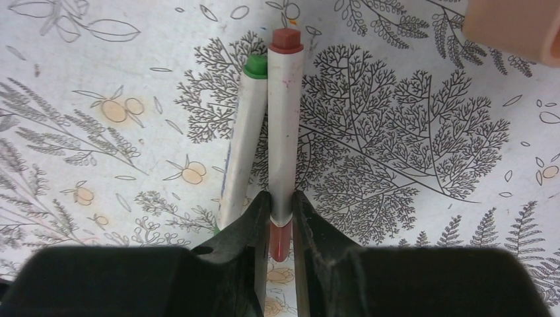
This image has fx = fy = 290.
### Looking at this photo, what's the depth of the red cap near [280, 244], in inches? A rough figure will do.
6 inches.

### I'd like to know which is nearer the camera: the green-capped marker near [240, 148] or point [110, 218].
The green-capped marker near [240, 148].

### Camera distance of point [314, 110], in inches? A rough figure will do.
5 inches.

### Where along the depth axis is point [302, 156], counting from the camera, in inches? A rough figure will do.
6 inches.

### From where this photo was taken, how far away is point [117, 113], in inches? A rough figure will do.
5 inches.

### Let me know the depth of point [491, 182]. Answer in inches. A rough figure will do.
6 inches.

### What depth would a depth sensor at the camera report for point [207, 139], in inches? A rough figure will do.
5 inches.

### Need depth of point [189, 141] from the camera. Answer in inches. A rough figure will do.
6 inches.

